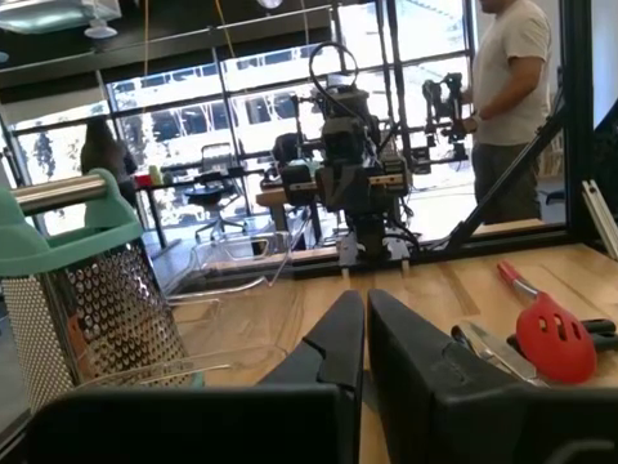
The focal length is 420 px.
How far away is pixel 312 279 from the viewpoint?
76.5 cm

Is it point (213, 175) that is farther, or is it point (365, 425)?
point (213, 175)

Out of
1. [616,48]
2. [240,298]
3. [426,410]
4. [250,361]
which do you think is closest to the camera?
[426,410]

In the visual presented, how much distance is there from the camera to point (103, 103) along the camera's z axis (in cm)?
429.4

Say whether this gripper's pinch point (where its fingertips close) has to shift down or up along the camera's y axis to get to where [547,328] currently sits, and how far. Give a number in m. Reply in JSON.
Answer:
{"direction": "down", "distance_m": 0.070}

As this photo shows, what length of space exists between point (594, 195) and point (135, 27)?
4.583 meters

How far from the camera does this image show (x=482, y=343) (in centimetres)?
42.0

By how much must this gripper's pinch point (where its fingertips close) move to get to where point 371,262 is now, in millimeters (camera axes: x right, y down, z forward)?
(97, 34, 633)

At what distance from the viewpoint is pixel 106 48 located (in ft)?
13.856

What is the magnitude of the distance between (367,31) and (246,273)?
3.722 m

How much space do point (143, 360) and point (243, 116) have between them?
13.435 ft

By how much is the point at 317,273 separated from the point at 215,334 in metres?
0.234

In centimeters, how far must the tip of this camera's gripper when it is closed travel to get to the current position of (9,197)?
33.3

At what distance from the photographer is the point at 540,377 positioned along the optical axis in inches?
14.44

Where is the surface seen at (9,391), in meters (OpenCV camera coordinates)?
(-1.577, 0.840, 2.244)

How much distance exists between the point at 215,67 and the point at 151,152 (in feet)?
3.546

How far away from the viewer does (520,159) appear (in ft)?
2.243

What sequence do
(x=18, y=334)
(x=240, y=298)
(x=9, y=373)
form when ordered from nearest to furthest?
(x=18, y=334)
(x=240, y=298)
(x=9, y=373)

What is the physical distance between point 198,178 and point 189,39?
1.371 m

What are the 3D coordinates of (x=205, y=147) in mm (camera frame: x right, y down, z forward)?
(-1053, -860, 4315)

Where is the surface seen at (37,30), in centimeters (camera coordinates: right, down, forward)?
(-263.8, -196.4, 416.9)

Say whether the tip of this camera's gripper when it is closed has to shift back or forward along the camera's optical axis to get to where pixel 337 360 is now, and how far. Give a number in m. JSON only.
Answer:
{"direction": "back", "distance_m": 0.042}

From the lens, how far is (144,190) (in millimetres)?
4252

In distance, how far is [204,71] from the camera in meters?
4.207

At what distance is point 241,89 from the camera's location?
421.0cm

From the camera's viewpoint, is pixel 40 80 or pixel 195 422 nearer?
pixel 195 422
